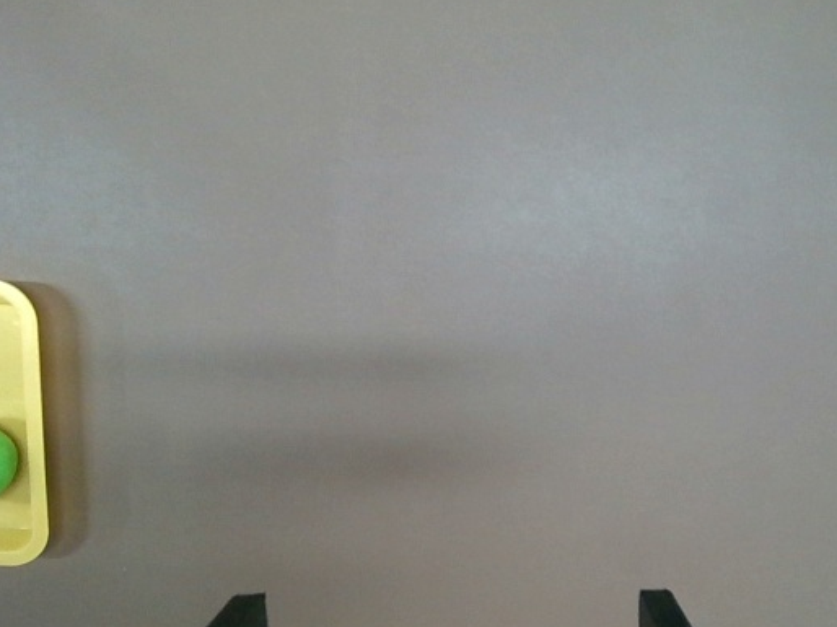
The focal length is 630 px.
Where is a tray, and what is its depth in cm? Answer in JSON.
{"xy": [8, 525], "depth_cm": 59.9}
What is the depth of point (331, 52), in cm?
53.9
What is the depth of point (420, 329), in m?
0.58
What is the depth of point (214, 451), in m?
0.59
